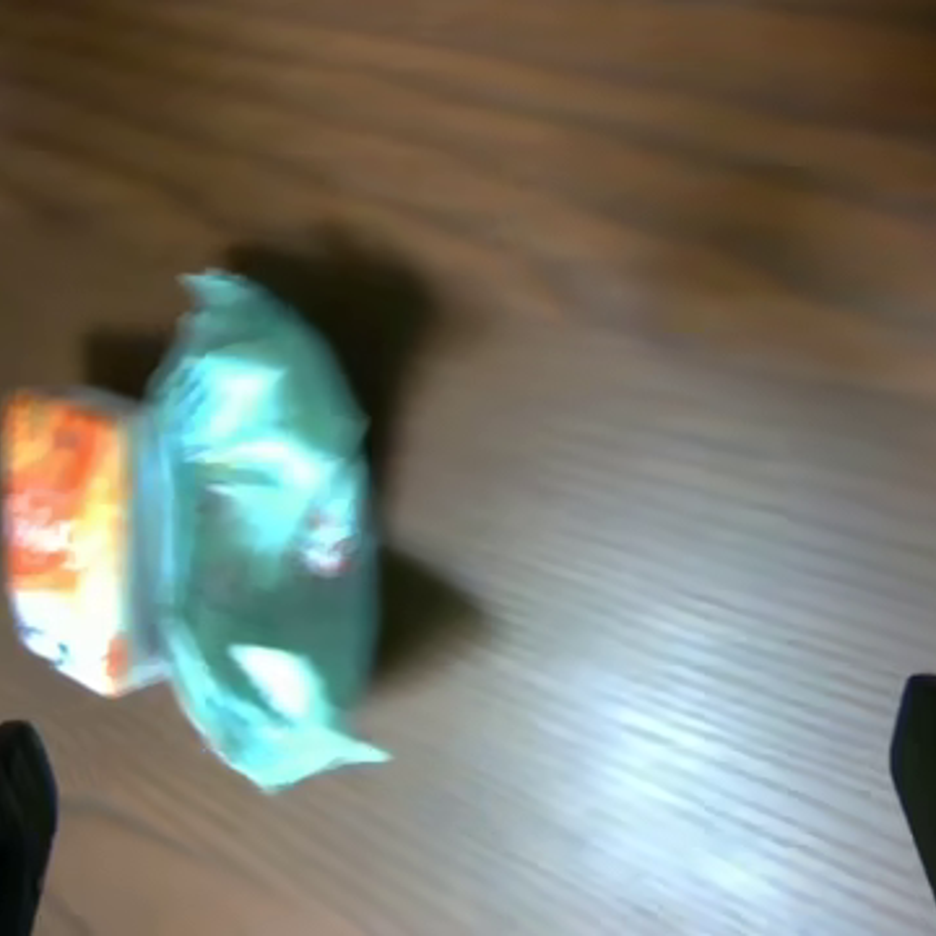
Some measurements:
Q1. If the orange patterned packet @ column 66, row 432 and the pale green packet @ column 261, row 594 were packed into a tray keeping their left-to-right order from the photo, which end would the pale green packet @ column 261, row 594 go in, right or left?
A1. Right.

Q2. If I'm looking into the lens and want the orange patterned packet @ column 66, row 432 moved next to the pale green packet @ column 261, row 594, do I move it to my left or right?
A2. Left.

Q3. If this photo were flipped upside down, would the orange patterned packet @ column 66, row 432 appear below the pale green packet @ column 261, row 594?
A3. Yes.

